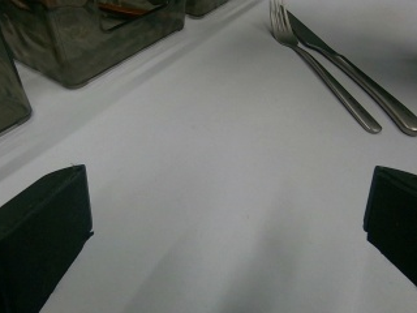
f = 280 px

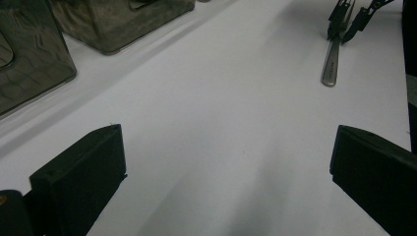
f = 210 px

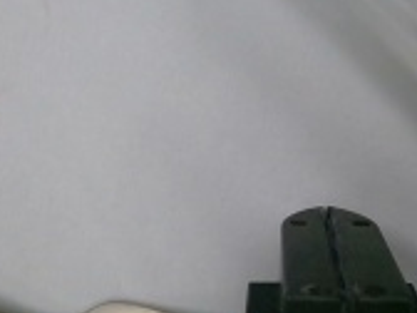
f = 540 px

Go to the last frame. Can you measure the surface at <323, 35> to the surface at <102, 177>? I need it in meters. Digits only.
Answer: 0.060
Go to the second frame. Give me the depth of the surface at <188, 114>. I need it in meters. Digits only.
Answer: 0.168
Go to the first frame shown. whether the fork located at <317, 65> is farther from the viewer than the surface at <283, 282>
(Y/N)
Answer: Y
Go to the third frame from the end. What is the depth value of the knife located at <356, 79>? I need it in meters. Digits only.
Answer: 0.260
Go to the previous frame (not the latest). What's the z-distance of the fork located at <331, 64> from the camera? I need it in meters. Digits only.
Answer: 0.229
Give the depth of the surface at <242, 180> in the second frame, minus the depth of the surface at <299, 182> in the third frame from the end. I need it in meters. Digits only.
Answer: -0.038
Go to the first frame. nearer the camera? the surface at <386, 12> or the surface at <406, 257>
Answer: surface at <406, 257>
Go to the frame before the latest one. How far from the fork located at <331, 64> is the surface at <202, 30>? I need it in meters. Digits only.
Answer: 0.150
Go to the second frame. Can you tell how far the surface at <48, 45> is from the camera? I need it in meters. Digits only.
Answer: 0.152
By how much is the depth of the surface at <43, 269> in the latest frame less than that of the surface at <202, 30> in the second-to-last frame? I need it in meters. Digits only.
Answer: 0.136
